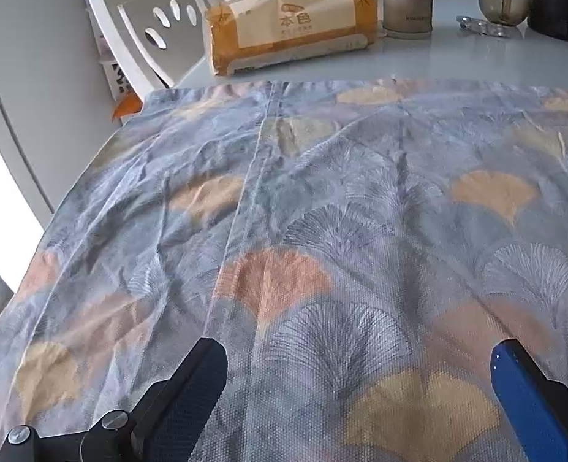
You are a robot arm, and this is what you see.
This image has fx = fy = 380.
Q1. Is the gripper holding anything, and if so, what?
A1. Nothing is held.

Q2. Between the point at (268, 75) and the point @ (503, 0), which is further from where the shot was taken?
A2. point @ (503, 0)

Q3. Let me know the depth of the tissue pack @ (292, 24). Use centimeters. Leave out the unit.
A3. 36.7

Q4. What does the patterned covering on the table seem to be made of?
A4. Woven fabric

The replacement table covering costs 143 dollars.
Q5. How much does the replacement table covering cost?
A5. It costs 143 dollars.

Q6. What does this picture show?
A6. A table partly covered by a creased grey-blue cloth with a fan-shaped pattern, with an orange and white package and a few other items behind it and dark gripper fingers at the bottom edge.

